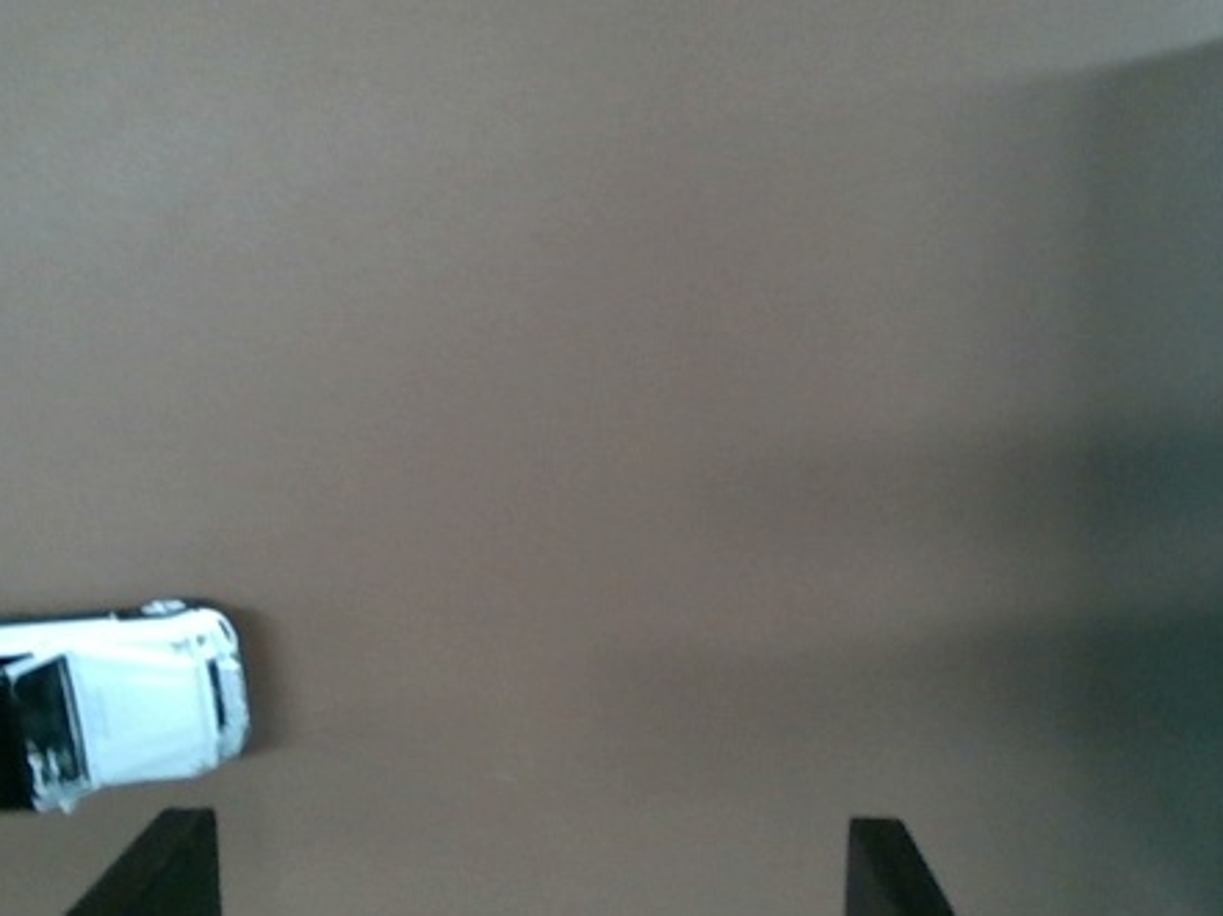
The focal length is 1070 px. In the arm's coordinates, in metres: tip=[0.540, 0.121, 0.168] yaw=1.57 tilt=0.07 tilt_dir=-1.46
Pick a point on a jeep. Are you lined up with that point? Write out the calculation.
Jeep: pixel (12, 701)
Spot straight below the gripper: (608, 570)
Offset right in the picture ~ -0.165 m
Offset up in the picture ~ -0.026 m
Picture right, in the arm's axes = (cos(yaw), sin(yaw)) = (cos(1.57), sin(1.57)) = (0.001, 1.000)
Picture up, in the arm's axes = (-sin(yaw), cos(yaw)) = (-1.000, 0.001)
Move = offset right * picture right + offset up * picture up = -0.165 * (0.001, 1.000) + (-0.026) * (-1.000, 0.001) = (0.026, -0.165) m
Goal = tip + move = (0.540, 0.121) + (0.026, -0.165) = (0.566, -0.044) m
Length of the move = sqrt(0.026**2 + (-0.165)**2) = 0.167 m
Lined up (within 0.02 m)? 0.167 >= 0.02, so no
